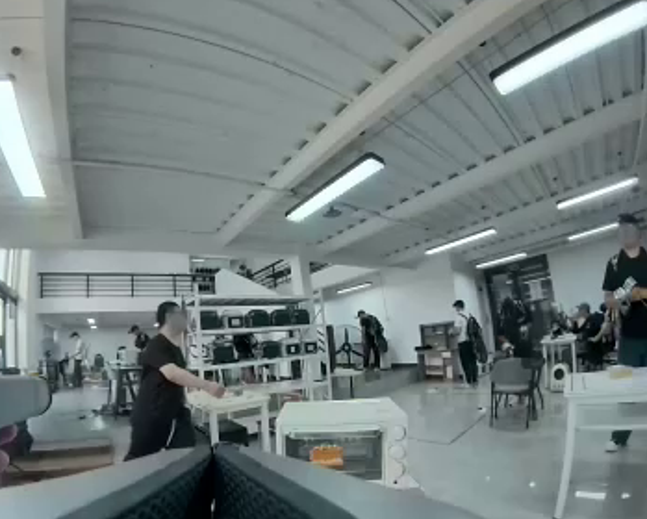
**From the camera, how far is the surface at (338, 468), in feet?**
Approximately 2.7 feet

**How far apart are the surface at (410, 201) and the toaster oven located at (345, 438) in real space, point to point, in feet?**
Approximately 12.0 feet

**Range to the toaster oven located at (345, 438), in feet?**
Approximately 2.7 feet

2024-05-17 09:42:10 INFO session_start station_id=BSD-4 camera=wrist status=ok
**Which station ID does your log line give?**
The station ID in the log line is BSD-4.

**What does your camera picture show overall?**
It shows a large, bright workshop-like room with a corrugated ceiling and strip lights, where several people stand or sit among tables, shelves and chairs, with a white toaster oven in the foreground.

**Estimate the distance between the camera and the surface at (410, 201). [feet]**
Approximately 13.3 feet

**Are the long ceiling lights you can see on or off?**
They are on.

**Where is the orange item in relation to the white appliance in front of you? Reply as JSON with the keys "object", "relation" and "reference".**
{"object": "orange item", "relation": "in", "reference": "white toaster oven"}

